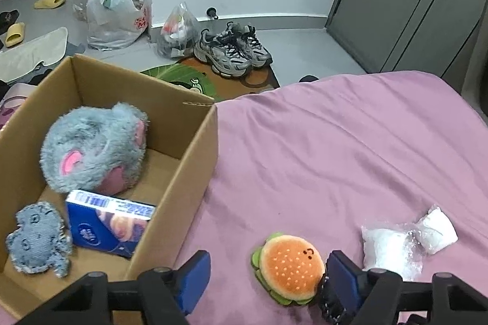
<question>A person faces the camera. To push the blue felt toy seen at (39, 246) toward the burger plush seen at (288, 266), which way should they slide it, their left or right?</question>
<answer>left</answer>
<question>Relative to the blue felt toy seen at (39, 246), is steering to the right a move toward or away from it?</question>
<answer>away from</answer>
